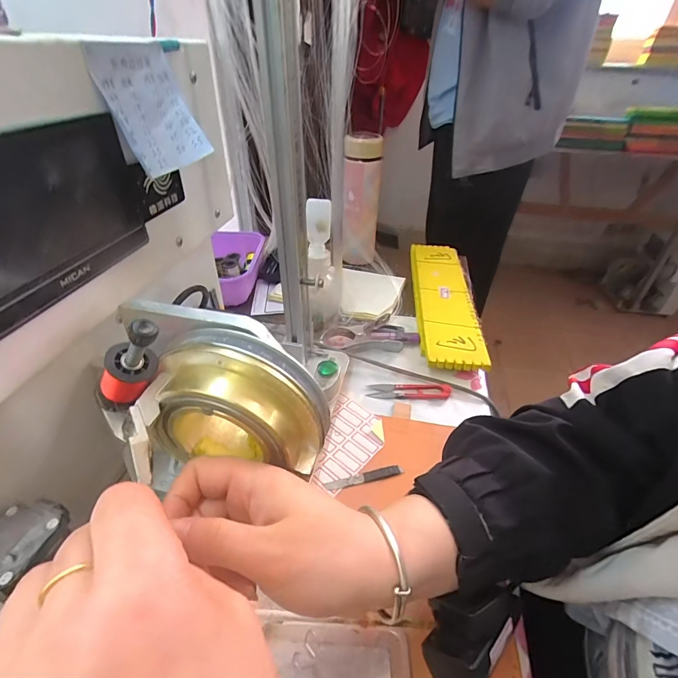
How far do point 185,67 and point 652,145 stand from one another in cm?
167.4

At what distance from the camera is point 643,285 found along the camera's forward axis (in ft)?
5.649

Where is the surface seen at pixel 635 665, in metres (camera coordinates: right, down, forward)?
(0.167, 0.184, 0.210)

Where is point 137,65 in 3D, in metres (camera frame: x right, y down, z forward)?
(-0.131, -0.177, 0.241)

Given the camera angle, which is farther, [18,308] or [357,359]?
[357,359]

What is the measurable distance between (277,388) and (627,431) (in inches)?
8.96

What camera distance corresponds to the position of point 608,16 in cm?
134.0

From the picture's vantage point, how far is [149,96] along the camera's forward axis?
252 mm

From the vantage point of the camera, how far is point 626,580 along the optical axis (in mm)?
211

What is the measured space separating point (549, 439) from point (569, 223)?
169.5 centimetres

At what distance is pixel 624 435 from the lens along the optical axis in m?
0.242

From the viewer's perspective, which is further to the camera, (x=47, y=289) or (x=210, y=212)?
(x=210, y=212)

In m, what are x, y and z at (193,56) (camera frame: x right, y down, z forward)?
(-0.114, -0.221, 0.292)

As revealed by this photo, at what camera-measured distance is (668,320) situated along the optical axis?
5.879ft

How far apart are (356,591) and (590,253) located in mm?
1917

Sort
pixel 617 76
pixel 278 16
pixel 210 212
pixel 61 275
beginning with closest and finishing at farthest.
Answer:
pixel 61 275, pixel 278 16, pixel 210 212, pixel 617 76

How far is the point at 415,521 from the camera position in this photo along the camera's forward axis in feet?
0.697

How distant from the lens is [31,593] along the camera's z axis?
0.408 feet

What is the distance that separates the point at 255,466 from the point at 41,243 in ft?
0.550

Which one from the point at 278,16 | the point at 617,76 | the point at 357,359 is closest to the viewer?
the point at 278,16

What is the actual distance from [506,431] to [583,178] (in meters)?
1.609

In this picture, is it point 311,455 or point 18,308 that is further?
point 311,455

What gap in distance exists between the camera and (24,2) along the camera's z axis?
55.3cm
